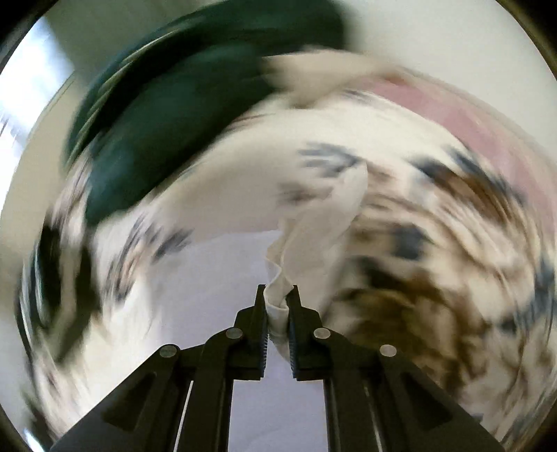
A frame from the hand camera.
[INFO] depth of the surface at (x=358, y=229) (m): 0.143
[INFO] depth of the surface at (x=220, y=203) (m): 0.197
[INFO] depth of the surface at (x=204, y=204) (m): 0.205
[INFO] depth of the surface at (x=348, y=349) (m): 0.065
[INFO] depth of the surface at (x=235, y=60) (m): 0.234
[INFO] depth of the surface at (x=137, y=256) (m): 0.205
